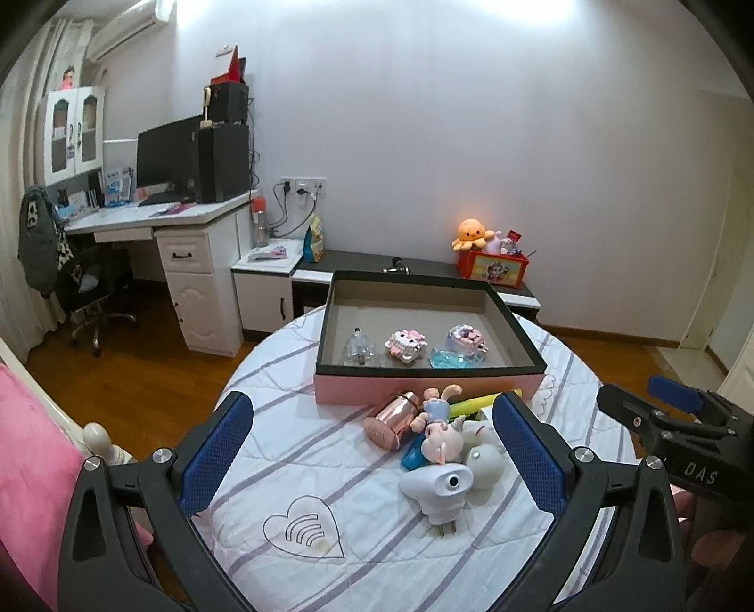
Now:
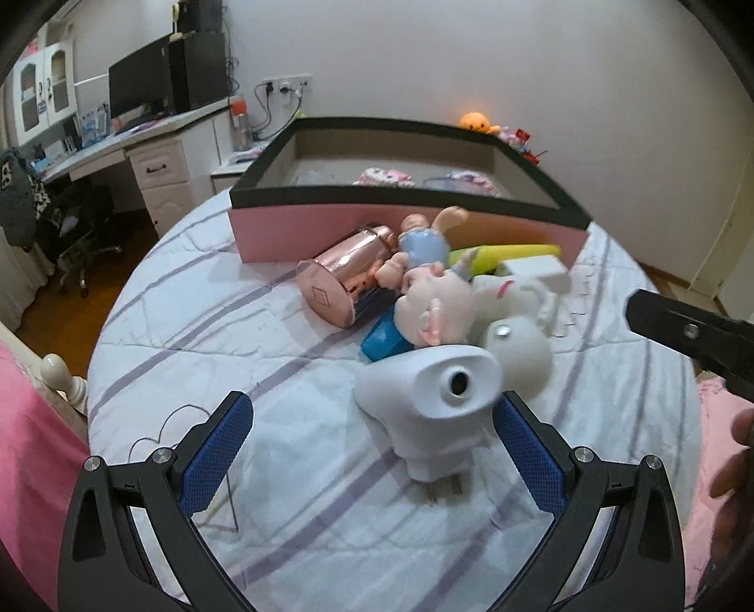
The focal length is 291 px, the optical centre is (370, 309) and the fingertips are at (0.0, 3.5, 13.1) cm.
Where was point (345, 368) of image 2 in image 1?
[393, 473]
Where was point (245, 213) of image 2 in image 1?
[324, 378]
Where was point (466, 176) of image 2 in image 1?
[463, 330]
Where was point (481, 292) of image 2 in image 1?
[467, 432]
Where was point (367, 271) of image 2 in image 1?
[405, 422]
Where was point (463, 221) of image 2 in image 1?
[459, 392]
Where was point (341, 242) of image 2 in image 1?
[389, 404]
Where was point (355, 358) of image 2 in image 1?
[398, 467]
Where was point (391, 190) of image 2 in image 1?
[418, 371]
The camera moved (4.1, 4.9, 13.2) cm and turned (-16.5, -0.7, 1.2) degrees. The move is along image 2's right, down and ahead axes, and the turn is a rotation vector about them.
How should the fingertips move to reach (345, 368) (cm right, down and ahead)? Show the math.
Match in image 1: (393, 473)
Lens distortion: too large to triangulate
Estimated depth ≈ 14.7 cm
Right of the camera = (x − centre x) × depth ÷ focal length = (345 − 370) × 14.7 ÷ 291 = -1.3 cm
Down from the camera = (y − centre y) × depth ÷ focal length = (368 − 309) × 14.7 ÷ 291 = 3.0 cm
Offset = (right, down, depth) − fingertips = (-1.3, 3.0, 14.7) − (0.0, 3.5, 13.1) = (-1.3, -0.5, 1.6) cm
Between the fingers? no
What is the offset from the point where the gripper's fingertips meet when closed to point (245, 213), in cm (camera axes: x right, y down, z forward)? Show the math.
Match in image 1: (324, 378)
Lens distortion: too large to triangulate
Estimated depth ≈ 17.2 cm
Right of the camera ≈ -8.2 cm
Down from the camera ≈ -6.4 cm
Offset = (right, down, depth) − fingertips = (-8.2, -6.4, 17.2) − (0.0, 3.5, 13.1) = (-8.2, -9.9, 4.1) cm
Between the fingers? no
